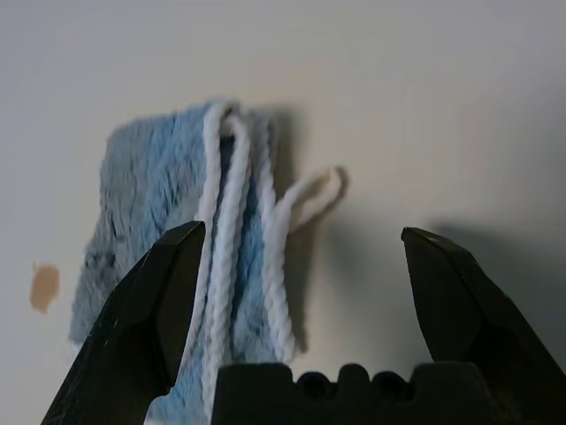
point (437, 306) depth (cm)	10
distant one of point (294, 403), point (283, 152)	point (283, 152)
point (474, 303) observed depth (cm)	8
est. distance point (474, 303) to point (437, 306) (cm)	2
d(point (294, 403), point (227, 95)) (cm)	20
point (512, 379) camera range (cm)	7
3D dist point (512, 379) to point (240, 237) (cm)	12
